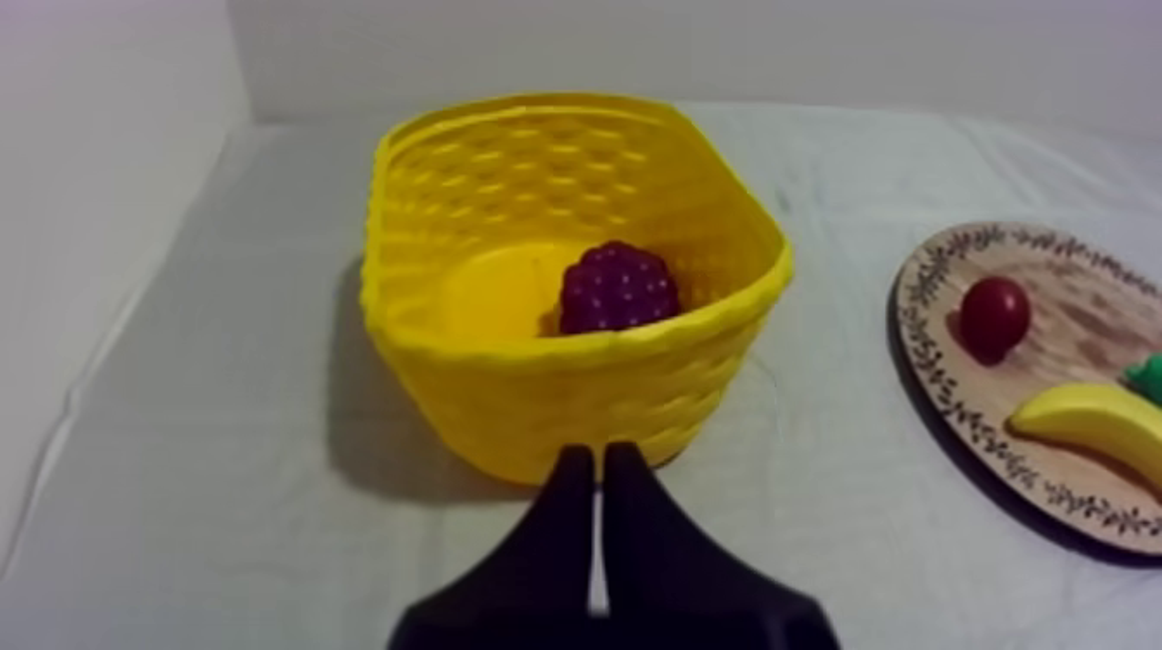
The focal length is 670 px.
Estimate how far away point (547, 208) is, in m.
0.464
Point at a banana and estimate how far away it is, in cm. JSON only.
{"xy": [1091, 415], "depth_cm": 30.9}
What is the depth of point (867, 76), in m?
0.655
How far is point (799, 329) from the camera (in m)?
0.417
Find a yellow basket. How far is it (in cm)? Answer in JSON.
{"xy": [517, 178], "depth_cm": 44.5}
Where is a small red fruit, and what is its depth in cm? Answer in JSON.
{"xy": [995, 305], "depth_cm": 37.0}
